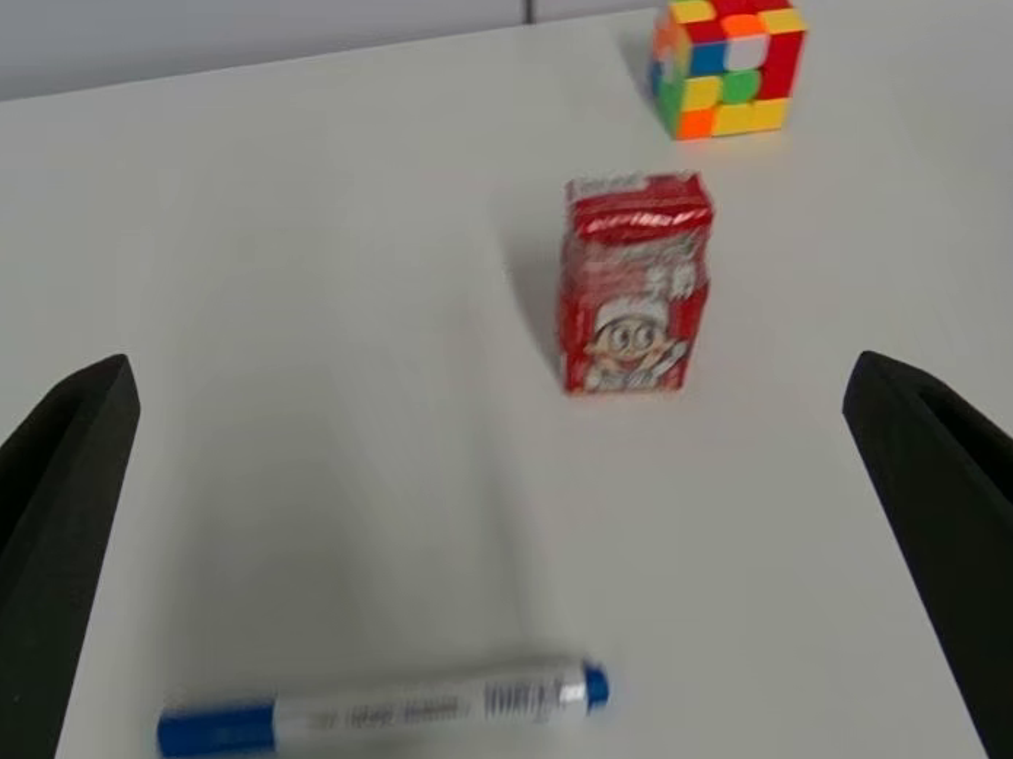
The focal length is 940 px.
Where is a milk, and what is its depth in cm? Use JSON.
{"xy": [633, 283], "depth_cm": 33.6}
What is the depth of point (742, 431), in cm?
36.7
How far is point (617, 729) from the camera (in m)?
0.301
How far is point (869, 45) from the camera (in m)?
0.515
